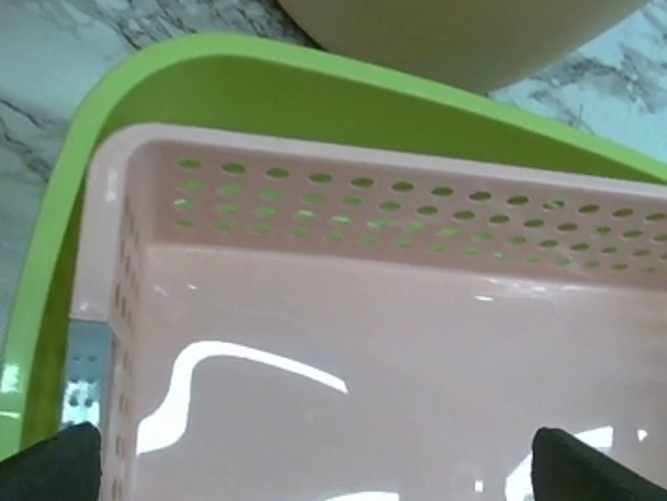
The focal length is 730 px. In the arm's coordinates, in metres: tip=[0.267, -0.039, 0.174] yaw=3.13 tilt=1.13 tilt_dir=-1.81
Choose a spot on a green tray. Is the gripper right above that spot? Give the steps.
Green tray: at (215, 81)
Where the gripper would land: (174, 471)
Error right in the image ≈ -0.001 m
Error up in the image ≈ 0.134 m
Image right, in the arm's axes = (cos(yaw), sin(yaw)) = (cos(3.13), sin(3.13)) = (-1.000, 0.012)
Image up, in the arm's axes = (-sin(yaw), cos(yaw)) = (-0.012, -1.000)
Move = error right × image right + error up × image up = -0.001 × (-1.000, 0.012) + 0.134 × (-0.012, -1.000) = (-0.001, -0.134) m
New position = tip + move = (0.267, -0.039) + (-0.001, -0.134) = (0.266, -0.173) m
Length of the move = √((-0.001)² + (-0.134)²) = 0.134 m
Lined up (within 0.02 m)? 0.134 ≥ 0.02, so no
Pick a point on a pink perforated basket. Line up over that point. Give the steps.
Pink perforated basket: at (326, 341)
Where the gripper would land: (174, 471)
Error right in the image ≈ 0.056 m
Error up in the image ≈ 0.052 m
Image right, in the arm's axes = (cos(yaw), sin(yaw)) = (cos(3.13), sin(3.13)) = (-1.000, 0.012)
Image up, in the arm's axes = (-sin(yaw), cos(yaw)) = (-0.012, -1.000)
Move = error right × image right + error up × image up = 0.056 × (-1.000, 0.012) + 0.052 × (-0.012, -1.000) = (-0.057, -0.051) m
New position = tip + move = (0.267, -0.039) + (-0.057, -0.051) = (0.210, -0.090) m
Length of the move = √((-0.057)² + (-0.051)²) = 0.076 m
Already lined up (within 0.02 m)? 0.076 ≥ 0.02, so no
